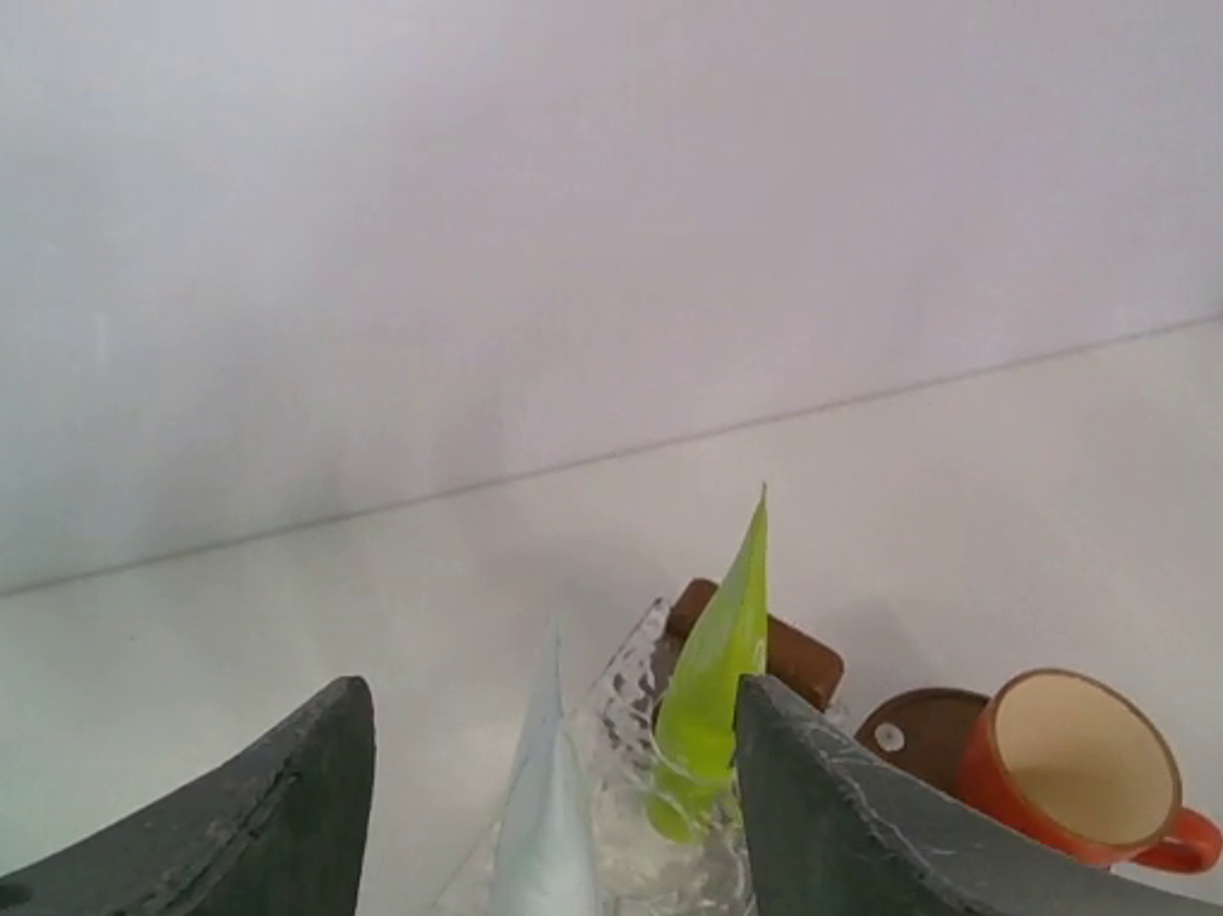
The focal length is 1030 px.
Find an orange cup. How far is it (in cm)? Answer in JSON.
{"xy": [1065, 773], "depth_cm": 33.0}
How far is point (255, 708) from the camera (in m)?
0.378
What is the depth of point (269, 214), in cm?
31.0
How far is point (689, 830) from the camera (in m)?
0.354
